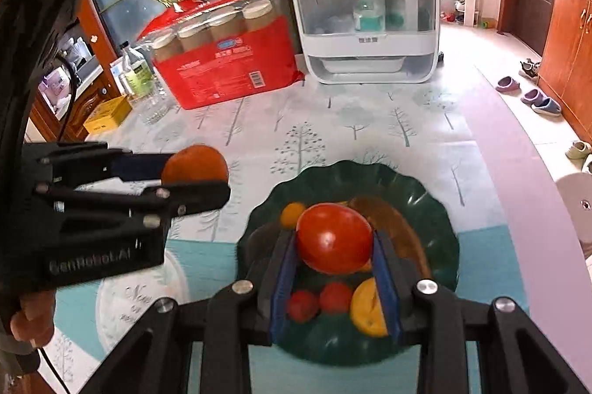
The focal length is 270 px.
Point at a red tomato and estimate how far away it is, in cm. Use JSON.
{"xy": [333, 237], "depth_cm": 10.7}
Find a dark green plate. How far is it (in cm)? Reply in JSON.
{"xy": [328, 339], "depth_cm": 21.7}
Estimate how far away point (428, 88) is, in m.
0.475
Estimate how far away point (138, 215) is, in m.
0.078
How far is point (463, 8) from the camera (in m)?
2.380
